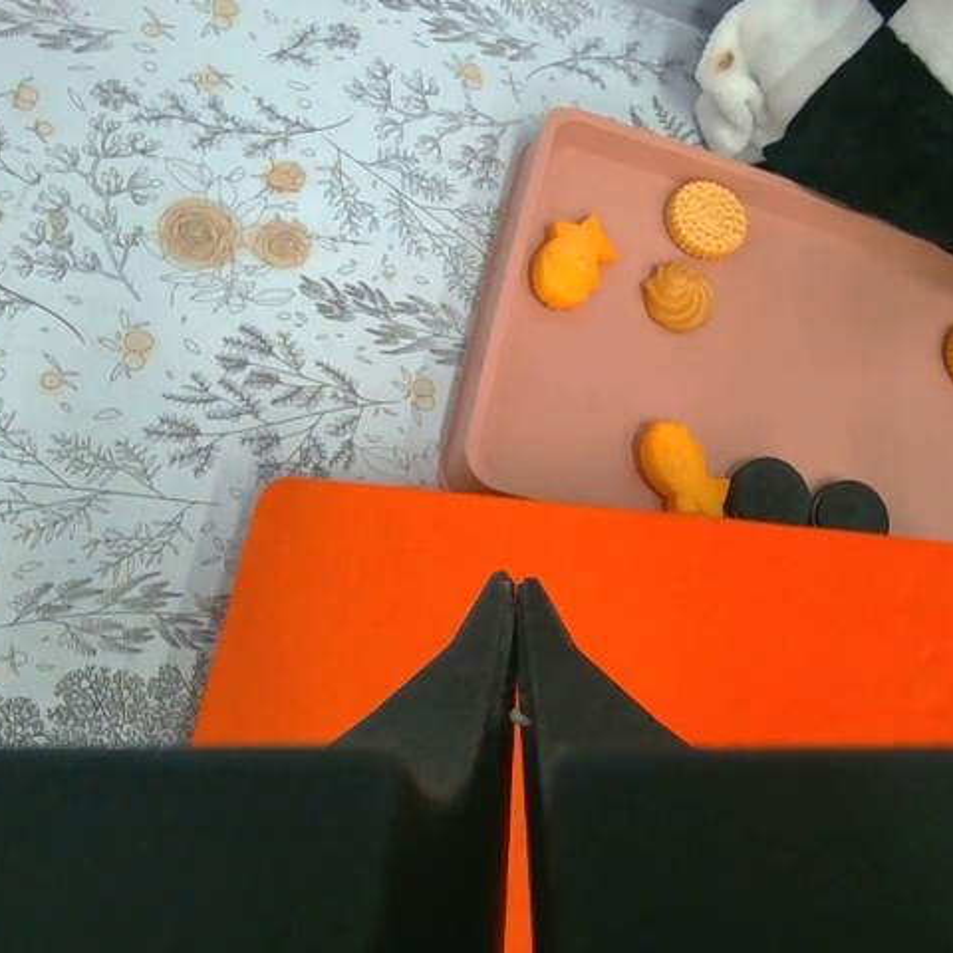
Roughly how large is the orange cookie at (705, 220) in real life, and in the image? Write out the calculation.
True size ≈ 4.6 cm
Edges: (705, 181), (705, 259)
Size in the image = 259 − 181 = 78 px
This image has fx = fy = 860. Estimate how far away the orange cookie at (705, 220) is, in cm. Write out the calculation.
Distance from the camera = focal length × true size ÷ size in the image = 860 × 4.6 ÷ 78 = 50.7 cm
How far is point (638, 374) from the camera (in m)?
0.462
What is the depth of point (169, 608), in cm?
38.2
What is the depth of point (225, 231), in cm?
43.2
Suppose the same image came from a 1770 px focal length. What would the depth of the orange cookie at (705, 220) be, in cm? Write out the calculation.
Distance from the camera = focal length × true size ÷ size in the image = 1770 × 4.6 ÷ 78 = 104.4 cm
